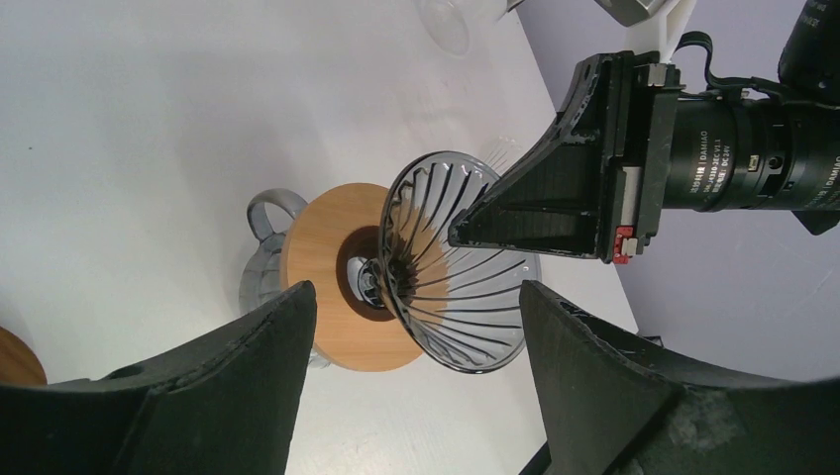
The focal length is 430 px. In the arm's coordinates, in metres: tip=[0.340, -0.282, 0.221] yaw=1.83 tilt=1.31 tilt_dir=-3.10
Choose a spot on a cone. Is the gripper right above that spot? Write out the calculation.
Cone: pixel (466, 297)
Where the gripper would land: (231, 343)
Offset right in the image: about 0.078 m
Offset up in the image: about 0.017 m
Image right, in the arm's axes = (cos(yaw), sin(yaw)) = (cos(1.83), sin(1.83)) = (-0.256, 0.967)
Image up, in the arm's axes = (-sin(yaw), cos(yaw)) = (-0.967, -0.256)
Move = offset right * image right + offset up * image up = 0.078 * (-0.256, 0.967) + 0.017 * (-0.967, -0.256) = (-0.036, 0.071) m
New position = tip + move = (0.340, -0.282) + (-0.036, 0.071) = (0.304, -0.211) m
Length of the move = sqrt((-0.036)^2 + 0.071^2) = 0.080 m
Lined up (within 0.02 m)? 0.080 >= 0.02, so no
